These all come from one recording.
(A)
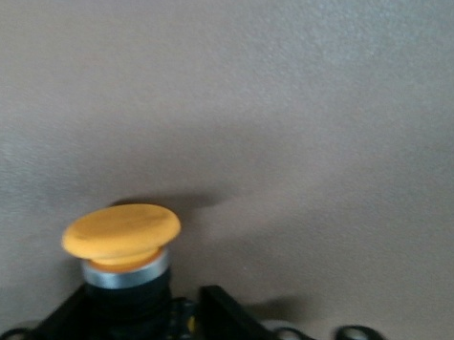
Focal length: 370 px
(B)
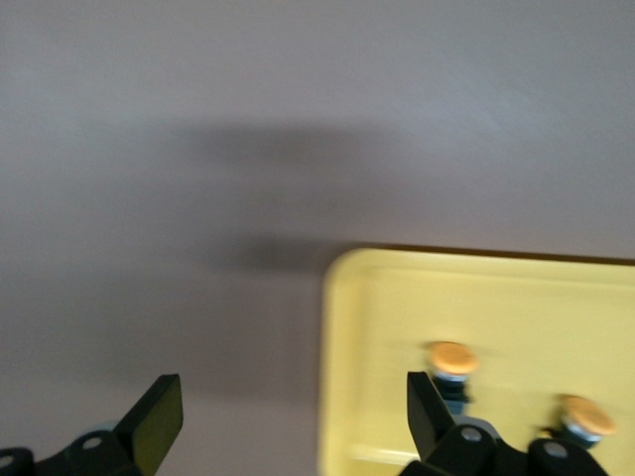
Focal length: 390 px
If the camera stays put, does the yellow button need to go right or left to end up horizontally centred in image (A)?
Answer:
right
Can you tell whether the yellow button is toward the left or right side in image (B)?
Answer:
right
